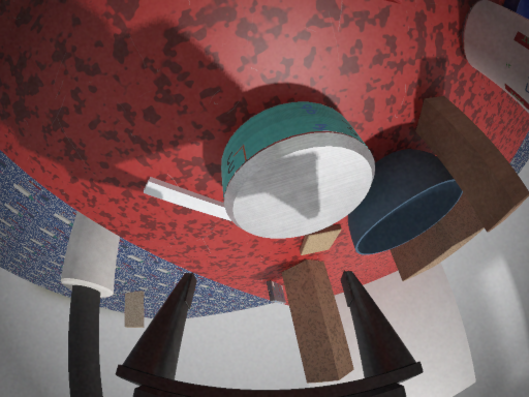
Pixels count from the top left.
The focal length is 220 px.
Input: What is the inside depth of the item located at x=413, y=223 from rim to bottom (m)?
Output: 0.04
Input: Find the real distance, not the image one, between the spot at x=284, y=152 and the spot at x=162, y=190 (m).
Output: 0.09
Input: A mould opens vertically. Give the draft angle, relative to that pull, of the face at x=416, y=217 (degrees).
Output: 9
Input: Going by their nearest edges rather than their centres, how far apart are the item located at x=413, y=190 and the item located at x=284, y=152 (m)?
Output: 0.01
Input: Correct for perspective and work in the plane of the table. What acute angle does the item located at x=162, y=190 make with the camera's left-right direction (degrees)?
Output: 42
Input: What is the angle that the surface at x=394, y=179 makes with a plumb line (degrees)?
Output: 10
